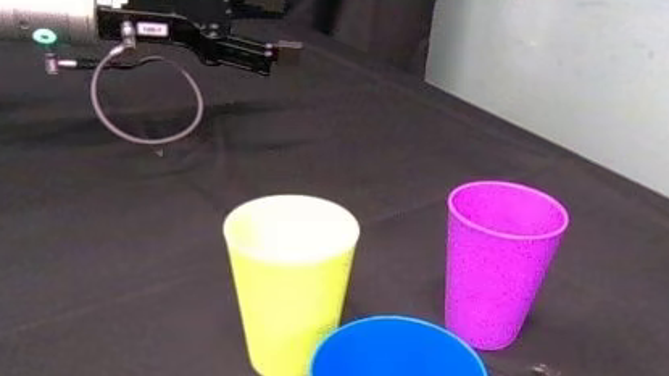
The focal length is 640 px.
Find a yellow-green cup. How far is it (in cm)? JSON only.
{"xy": [290, 284], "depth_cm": 28.2}
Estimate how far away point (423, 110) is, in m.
0.684
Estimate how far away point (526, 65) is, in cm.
96.7
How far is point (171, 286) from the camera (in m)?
0.392
